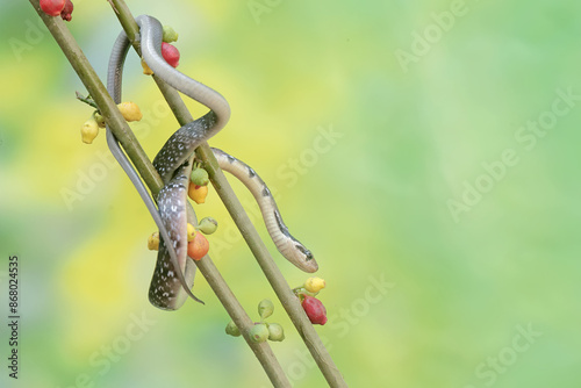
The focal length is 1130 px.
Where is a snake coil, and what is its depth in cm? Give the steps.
Position in the image: (181, 169)
Opposite edges: (137, 18), (200, 301)
Apparent size = √((200 - 137)² + (301 - 18)²) = 290 px
Actual size ≈ 22.1 cm
Distance from the camera = focal length · actual size / apparent size = 1130 · 22.1 / 290 = 86.1 cm
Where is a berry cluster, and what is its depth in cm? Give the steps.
Position in the image: (260, 327)
Opposite edges: (226, 332), (279, 324)
Apparent size = √((279 - 226)² + (332 - 324)²) = 54 px
Actual size ≈ 4.2 cm
Distance from the camera = focal length · actual size / apparent size = 1130 · 4.2 / 54 = 87.9 cm
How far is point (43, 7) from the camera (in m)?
0.809
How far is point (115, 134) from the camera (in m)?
0.841
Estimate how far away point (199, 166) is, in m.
0.882
